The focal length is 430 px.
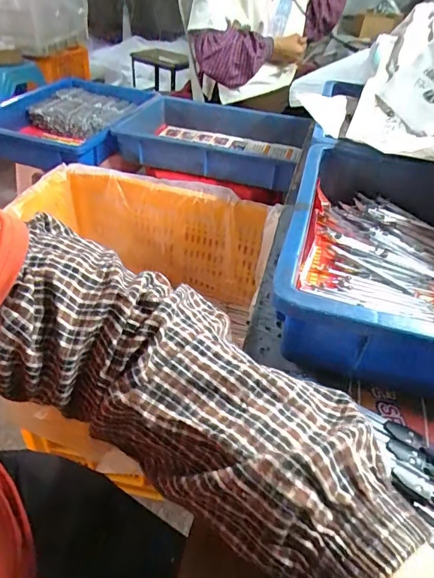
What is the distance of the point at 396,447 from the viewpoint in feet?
0.904

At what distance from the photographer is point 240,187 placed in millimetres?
890

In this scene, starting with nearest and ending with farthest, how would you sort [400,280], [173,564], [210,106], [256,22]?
[173,564]
[400,280]
[210,106]
[256,22]

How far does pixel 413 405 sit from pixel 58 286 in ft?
0.879

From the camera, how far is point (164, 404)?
0.713 feet

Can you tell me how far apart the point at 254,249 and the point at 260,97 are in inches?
25.08

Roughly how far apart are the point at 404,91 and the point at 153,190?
441 mm

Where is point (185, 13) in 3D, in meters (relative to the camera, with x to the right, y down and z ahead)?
(-0.095, -0.845, 1.316)

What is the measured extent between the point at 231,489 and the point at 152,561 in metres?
0.234

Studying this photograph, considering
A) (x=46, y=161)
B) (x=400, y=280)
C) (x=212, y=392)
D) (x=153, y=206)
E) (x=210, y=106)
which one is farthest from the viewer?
(x=210, y=106)

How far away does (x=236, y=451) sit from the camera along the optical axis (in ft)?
0.634

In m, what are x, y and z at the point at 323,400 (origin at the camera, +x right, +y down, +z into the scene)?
(0.055, 0.058, 0.224)

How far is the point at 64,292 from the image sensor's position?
23.8 centimetres

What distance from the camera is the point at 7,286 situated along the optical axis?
0.225 m

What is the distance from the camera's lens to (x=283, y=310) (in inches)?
11.29

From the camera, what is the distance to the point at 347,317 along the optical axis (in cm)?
27.2

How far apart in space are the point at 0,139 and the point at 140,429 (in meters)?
0.904

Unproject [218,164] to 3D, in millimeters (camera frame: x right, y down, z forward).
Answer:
(2, -271, 936)

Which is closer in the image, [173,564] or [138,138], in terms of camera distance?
[173,564]

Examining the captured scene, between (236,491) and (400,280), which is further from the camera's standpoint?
(400,280)

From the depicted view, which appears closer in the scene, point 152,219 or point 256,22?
point 152,219

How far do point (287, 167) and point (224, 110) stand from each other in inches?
14.03

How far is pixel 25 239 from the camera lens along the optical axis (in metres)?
0.243
